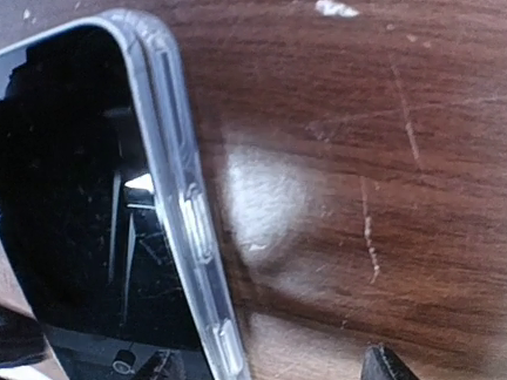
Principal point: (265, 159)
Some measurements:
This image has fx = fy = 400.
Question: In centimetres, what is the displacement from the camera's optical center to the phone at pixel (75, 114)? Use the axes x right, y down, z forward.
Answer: (-4.7, -1.1, 9.1)

